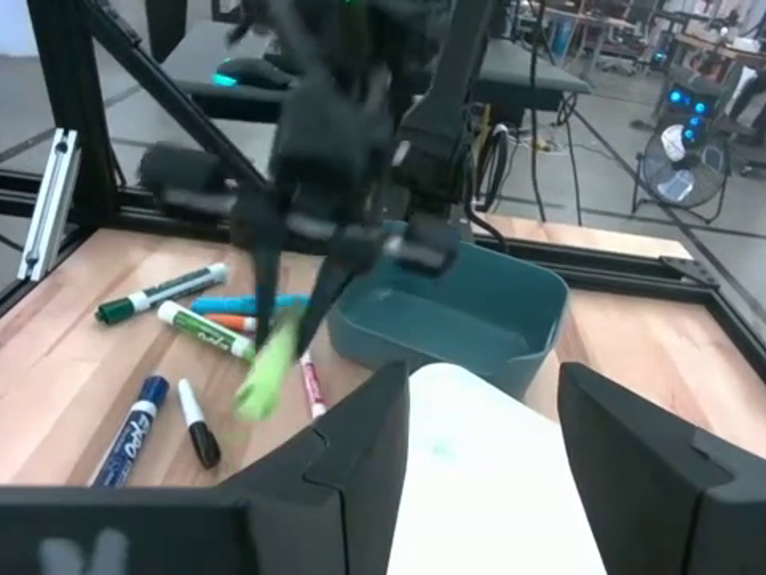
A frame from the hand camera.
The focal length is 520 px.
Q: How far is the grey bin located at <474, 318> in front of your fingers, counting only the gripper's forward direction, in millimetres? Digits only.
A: 386
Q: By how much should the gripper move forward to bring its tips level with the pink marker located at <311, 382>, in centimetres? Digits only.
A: 27.2
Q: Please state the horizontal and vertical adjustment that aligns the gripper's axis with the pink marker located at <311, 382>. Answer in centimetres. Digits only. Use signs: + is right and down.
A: [-11.3, 16.3]
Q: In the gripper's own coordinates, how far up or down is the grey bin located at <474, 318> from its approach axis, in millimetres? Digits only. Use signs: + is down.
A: 156
